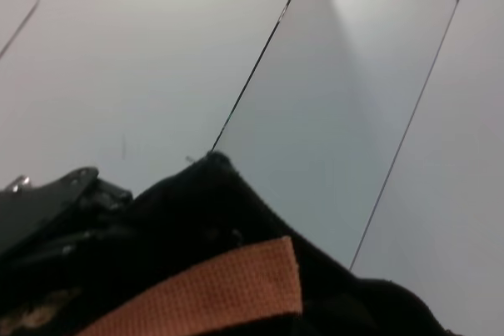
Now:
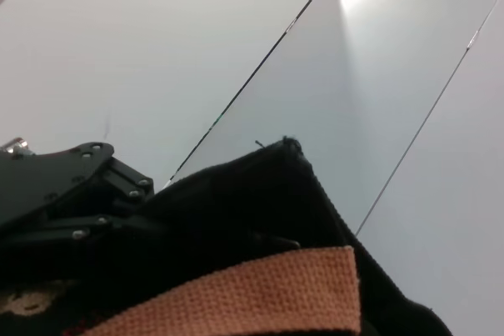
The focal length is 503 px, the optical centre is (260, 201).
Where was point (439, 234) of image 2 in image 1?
[458, 193]
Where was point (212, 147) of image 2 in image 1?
[227, 148]
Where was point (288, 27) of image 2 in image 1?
[281, 15]
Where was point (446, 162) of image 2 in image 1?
[455, 120]
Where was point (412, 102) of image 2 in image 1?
[413, 66]
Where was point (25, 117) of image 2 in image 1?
[45, 155]
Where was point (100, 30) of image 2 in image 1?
[98, 58]
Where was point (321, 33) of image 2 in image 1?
[314, 16]
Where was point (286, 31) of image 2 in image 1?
[279, 19]
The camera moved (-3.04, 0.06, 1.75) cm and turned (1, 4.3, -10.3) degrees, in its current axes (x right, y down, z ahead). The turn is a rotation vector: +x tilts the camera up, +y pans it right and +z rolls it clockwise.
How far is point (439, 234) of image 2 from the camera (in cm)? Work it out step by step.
In image 1: (458, 193)
Lens distortion: small
Without the rotation = (458, 193) rotated by (-1, -4.3, 10.3) degrees = (413, 233)
Shift in x = 413 - 439 = -26 px
Pixels from centre = 413 - 260 = 153 px
Depth = (focal length * move right - pixels from centre * move ahead) / shift = (503 * (-3.04) - 153 * 1.75) / (-26) = (-1529.12 - 267.75) / (-26) = -1796.87 / (-26) = 69.1 cm
